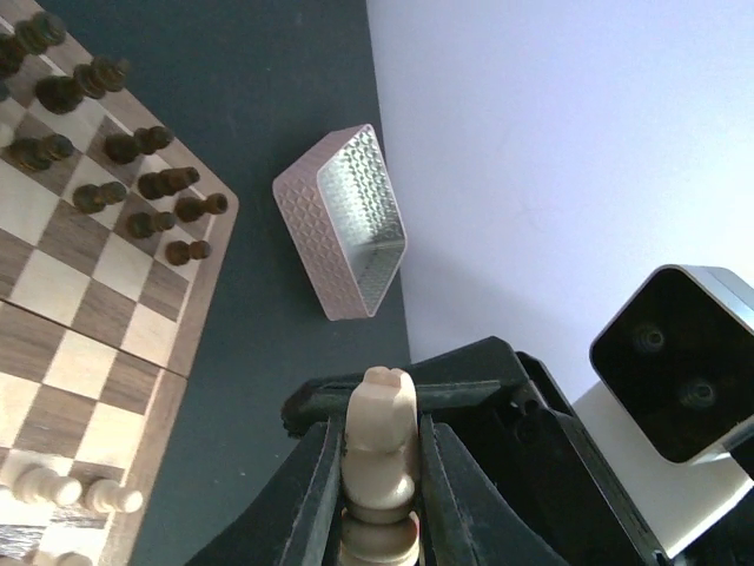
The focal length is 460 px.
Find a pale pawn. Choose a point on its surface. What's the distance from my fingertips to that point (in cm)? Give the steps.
Where the fingertips would meet: pixel (381, 446), depth ~ 9.6 cm
Pale pawn: pixel (106, 495), depth ~ 22.9 cm
Ahead = object depth - fingertip depth = 22.9 - 9.6 = 13.3 cm
Right of the fingertips ~ -13.7 cm
Down from the fingertips ~ 7.2 cm
Distance = sqrt(ahead**2 + right**2 + down**2) = sqrt(13.3**2 + (-13.7)**2 + 7.2**2) = 20.4 cm
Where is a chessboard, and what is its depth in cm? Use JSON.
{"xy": [103, 318], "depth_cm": 24.8}
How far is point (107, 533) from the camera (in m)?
0.24
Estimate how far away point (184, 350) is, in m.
0.30
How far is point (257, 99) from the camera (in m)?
0.43
